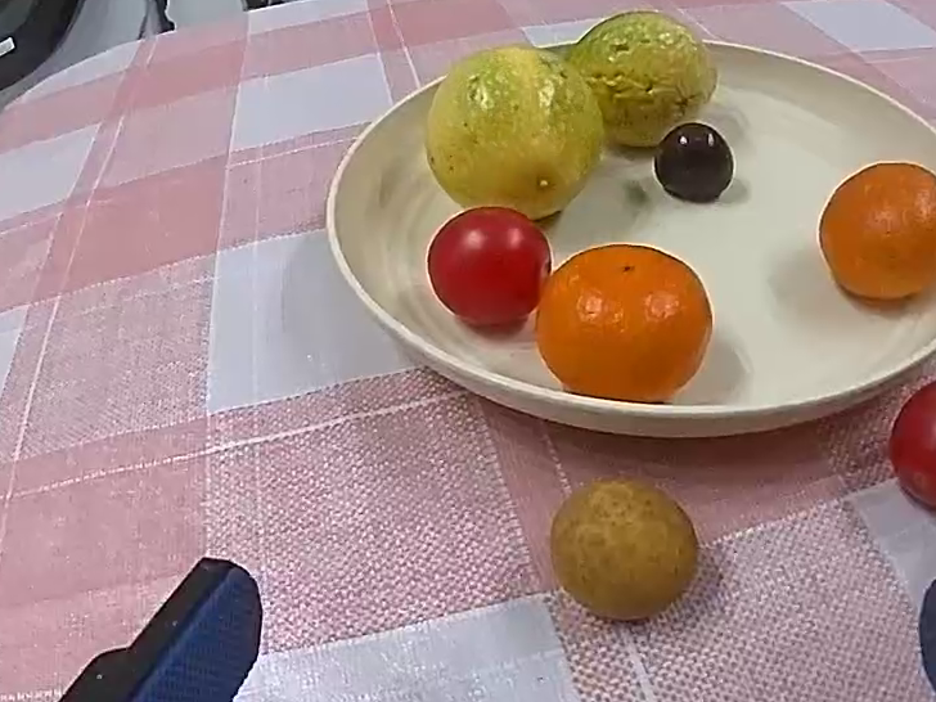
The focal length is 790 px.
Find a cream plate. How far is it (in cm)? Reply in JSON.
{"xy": [799, 352], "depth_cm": 20.2}
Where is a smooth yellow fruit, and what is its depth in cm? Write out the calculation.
Pixel: (513, 133)
Edge pixels: (427, 115), (602, 144)
Apparent span = √((602 − 427)² + (144 − 115)²) = 177 px
Real span ≈ 5.1 cm
Depth = focal length × real span ÷ apparent span = 790 × 5.1 ÷ 177 = 22.8 cm
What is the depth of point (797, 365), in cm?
19.8
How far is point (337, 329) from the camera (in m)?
0.216
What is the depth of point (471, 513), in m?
0.172
